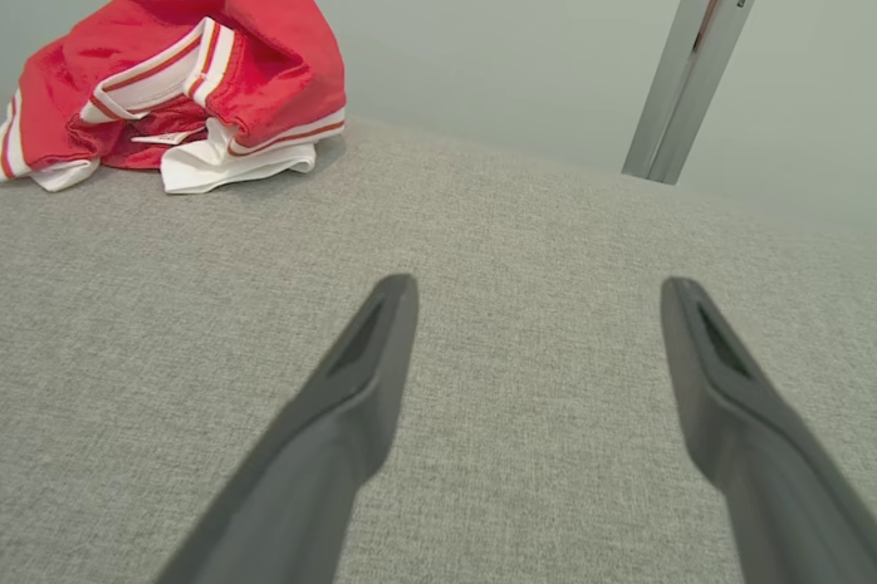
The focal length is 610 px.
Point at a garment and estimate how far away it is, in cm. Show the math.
Location: (187, 86)
Endpoints: (3, 122), (340, 55)
Size in pixels = sqrt((340 - 3)^2 + (122 - 55)^2) = 344 px
True size ≈ 17.9 cm
Depth = focal length * true size / size in pixels = 610 * 17.9 / 344 = 31.7 cm
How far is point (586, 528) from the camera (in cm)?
20.8
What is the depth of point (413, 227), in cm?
32.7
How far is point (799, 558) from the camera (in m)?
0.060
